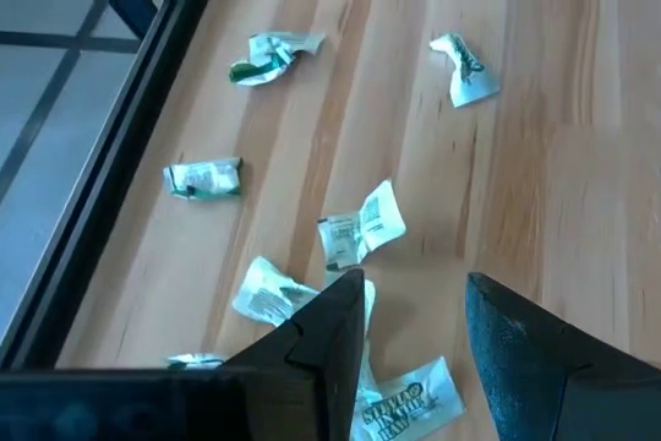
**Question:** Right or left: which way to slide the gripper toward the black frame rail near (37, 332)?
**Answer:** Left, that's it.

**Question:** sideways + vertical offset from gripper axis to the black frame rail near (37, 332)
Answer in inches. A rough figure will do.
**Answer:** Go 8 in left and 3 in down.

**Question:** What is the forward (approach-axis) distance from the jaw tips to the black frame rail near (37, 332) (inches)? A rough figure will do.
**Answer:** 4 in or so.

